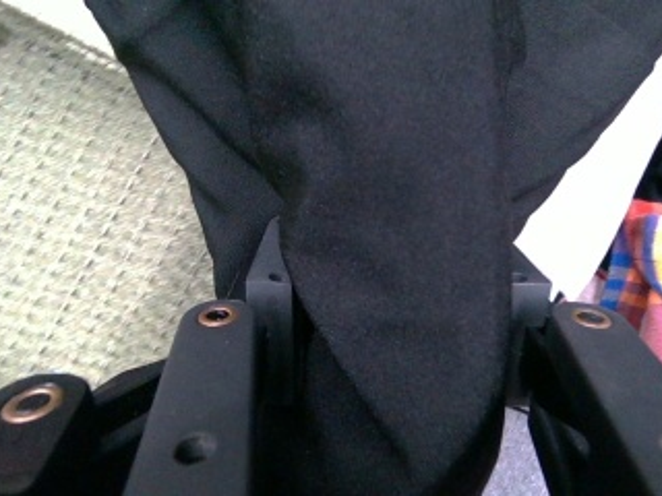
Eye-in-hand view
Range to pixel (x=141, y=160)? 34.2 cm
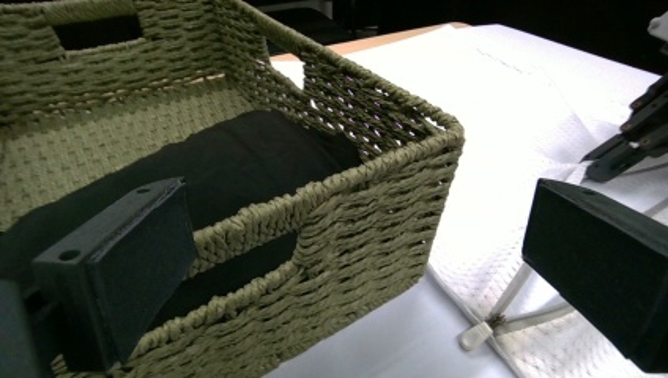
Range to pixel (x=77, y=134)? 35.1 cm
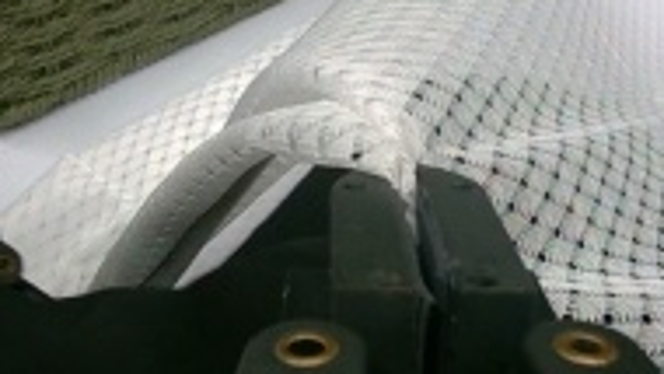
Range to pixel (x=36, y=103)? 30.8 cm
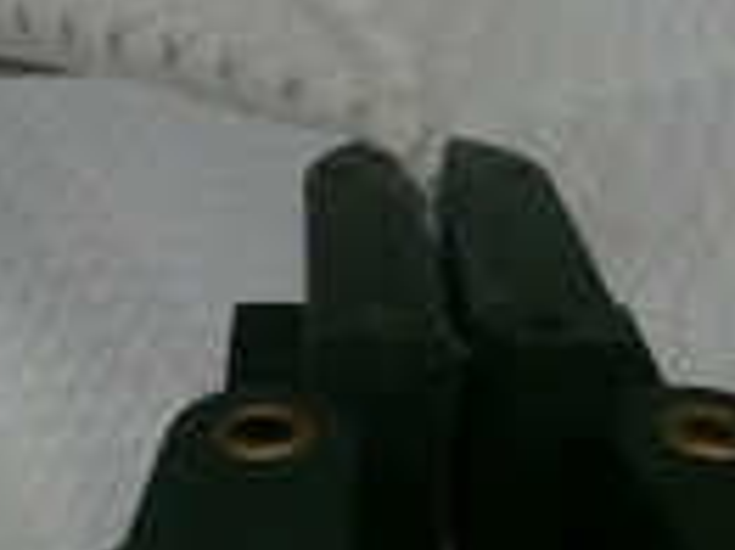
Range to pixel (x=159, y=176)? 23.2 cm
